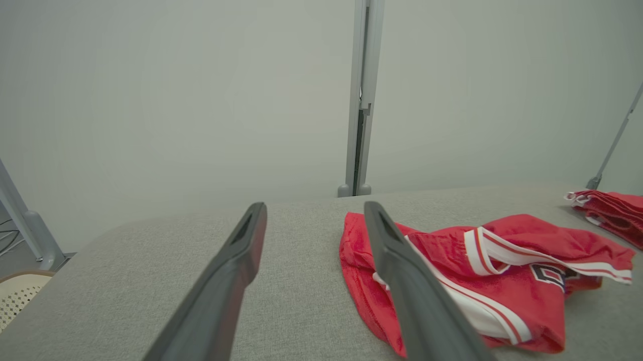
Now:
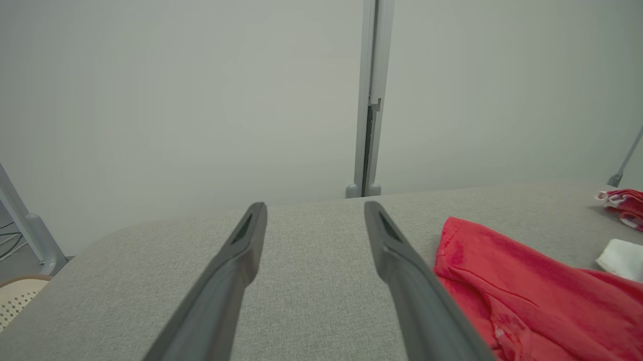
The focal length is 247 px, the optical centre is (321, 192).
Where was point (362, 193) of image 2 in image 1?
[353, 193]
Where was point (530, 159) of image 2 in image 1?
[513, 162]
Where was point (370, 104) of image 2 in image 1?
[361, 108]
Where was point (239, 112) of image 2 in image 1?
[236, 114]
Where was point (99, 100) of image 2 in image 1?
[100, 101]
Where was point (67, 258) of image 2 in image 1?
[65, 255]
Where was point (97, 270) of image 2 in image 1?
[104, 261]
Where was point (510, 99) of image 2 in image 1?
[493, 104]
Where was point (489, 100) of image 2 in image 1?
[473, 106]
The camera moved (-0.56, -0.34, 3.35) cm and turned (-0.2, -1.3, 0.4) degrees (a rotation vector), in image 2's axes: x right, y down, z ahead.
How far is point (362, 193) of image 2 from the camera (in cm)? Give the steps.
Same point in image 1: (353, 193)
Lens distortion: small
Without the rotation = (353, 193) rotated by (0.2, 1.3, -0.4) degrees = (359, 192)
Parallax in x = 359 − 362 = -3 px, too small to triangulate
Depth by eye ≈ 85.2 cm
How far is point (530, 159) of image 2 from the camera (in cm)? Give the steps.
Same point in image 1: (513, 162)
Lens distortion: too large to triangulate
Depth by eye ≈ 83.7 cm
